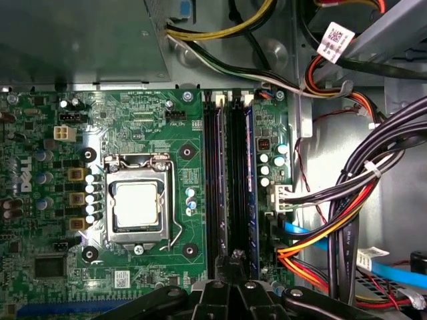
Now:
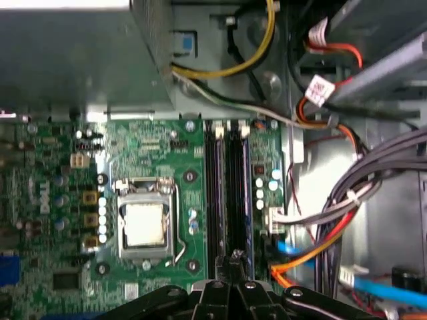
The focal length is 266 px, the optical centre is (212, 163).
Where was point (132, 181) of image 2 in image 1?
[123, 156]
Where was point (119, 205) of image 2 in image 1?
[109, 183]
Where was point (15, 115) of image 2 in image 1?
out of view
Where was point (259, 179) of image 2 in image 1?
[264, 155]
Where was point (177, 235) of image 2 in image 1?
[172, 216]
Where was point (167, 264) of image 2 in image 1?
[161, 248]
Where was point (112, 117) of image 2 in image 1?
[102, 87]
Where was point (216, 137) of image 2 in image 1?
[216, 105]
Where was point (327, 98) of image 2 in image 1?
[344, 50]
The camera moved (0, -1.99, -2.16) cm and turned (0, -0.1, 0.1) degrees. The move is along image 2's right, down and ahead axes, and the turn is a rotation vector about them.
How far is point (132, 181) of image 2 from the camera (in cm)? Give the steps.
Same point in image 1: (123, 156)
Lens distortion: small
With the camera's turn undone = (123, 156) rotated by (0, 0.1, -0.1) degrees = (124, 156)
Disparity in y = 156 - 181 = -25 px
Pixels from centre = 156 - 163 = -7 px
Depth = (focal length × move down - pixels from centre × move ahead) / disparity = (266 × (-1.99) - (-7) × (-2.16)) / (-25) = (-529.34 - 15.12) / (-25) = -544.46 / (-25) = 21.8 cm
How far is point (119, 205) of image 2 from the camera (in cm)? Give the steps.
Same point in image 1: (109, 183)
Lens distortion: small
With the camera's turn undone = (109, 183) rotated by (0, 0.1, -0.1) degrees = (110, 183)
Disparity in y = 183 - 205 = -22 px
Pixels from centre = 183 - 163 = 20 px
Depth = (focal length × move down - pixels from centre × move ahead) / disparity = (266 × (-1.99) - 20 × (-2.16)) / (-22) = (-529.34 - (-43.2)) / (-22) = -486.14 / (-22) = 22.1 cm
